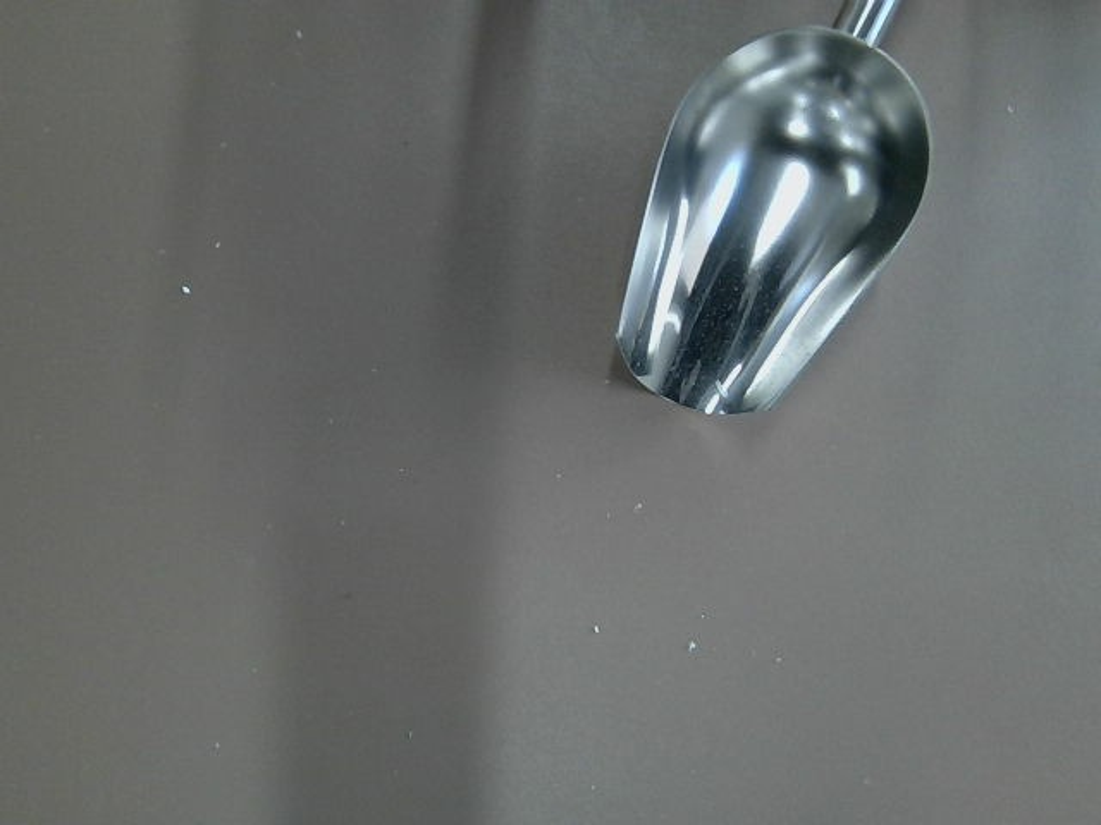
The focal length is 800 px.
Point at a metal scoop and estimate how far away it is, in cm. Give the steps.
Location: (775, 222)
Opposite edges: (658, 164), (902, 237)
Span in the image = √((902 − 658)² + (237 − 164)²) = 255 px
True span ≈ 9.5 cm
Distance from the camera = focal length × true span ÷ span in the image = 800 × 9.5 ÷ 255 = 29.8 cm
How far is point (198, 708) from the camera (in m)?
0.34
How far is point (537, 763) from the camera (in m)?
0.34
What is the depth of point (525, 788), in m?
0.34
